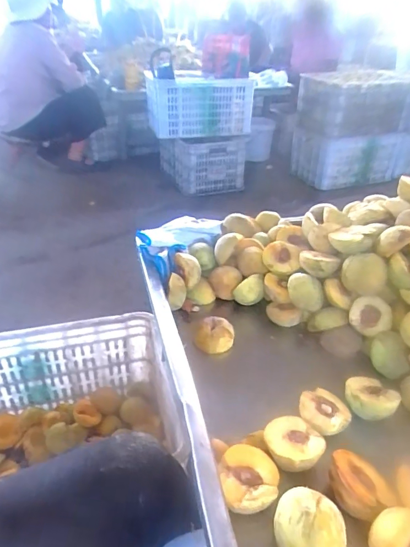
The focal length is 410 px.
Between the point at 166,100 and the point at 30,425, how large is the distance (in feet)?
5.684

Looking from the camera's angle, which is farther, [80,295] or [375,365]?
[80,295]

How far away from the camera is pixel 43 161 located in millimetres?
2406

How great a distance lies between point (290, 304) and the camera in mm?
649

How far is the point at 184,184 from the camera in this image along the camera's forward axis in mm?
2300

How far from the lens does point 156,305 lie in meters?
0.606

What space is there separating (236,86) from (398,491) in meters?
2.307

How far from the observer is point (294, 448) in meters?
0.434

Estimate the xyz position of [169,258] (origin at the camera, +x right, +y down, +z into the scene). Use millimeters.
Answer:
(-62, -25, 705)

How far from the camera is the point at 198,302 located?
696mm

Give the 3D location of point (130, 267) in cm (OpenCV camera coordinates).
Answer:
(-32.1, -2.7, 176.5)

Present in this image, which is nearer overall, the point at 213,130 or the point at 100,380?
the point at 100,380

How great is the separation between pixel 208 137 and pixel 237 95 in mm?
285

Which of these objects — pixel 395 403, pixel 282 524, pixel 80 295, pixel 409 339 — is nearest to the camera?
pixel 282 524

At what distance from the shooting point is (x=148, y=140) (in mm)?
2777

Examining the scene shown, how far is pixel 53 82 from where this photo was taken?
2246 millimetres

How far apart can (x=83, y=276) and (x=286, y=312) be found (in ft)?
4.504

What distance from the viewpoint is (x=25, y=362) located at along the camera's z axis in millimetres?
824

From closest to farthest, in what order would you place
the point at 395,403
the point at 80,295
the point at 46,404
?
the point at 395,403
the point at 46,404
the point at 80,295

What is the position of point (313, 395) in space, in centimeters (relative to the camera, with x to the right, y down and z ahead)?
(13.1, 14.6, 49.0)

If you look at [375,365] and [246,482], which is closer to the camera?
[246,482]

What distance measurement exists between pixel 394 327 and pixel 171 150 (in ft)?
6.898

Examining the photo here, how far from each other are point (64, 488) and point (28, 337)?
1.636 feet
